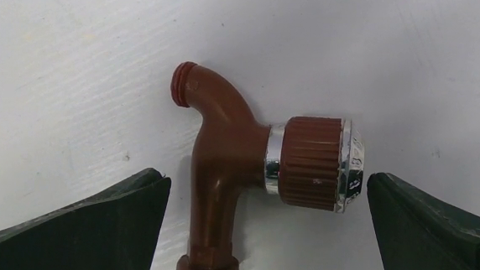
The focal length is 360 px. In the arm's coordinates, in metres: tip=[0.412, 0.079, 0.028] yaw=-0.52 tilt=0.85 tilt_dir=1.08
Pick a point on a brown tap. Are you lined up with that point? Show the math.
Brown tap: pixel (214, 179)
Going straight down, the gripper lands at: (267, 180)
Error right in the image ≈ -0.021 m
Error up in the image ≈ 0.001 m
Image right, in the arm's axes = (cos(yaw), sin(yaw)) = (cos(-0.52), sin(-0.52)) = (0.868, -0.497)
Image up, in the arm's axes = (-sin(yaw), cos(yaw)) = (0.497, 0.868)
Move = error right * image right + error up * image up = -0.021 * (0.868, -0.497) + 0.001 * (0.497, 0.868) = (-0.018, 0.011) m
Target = tip + move = (0.412, 0.079) + (-0.018, 0.011) = (0.394, 0.090) m
Distance to move = sqrt((-0.018)^2 + 0.011^2) = 0.021 m
Lined up (within 0.02 m)? 0.021 >= 0.02, so no
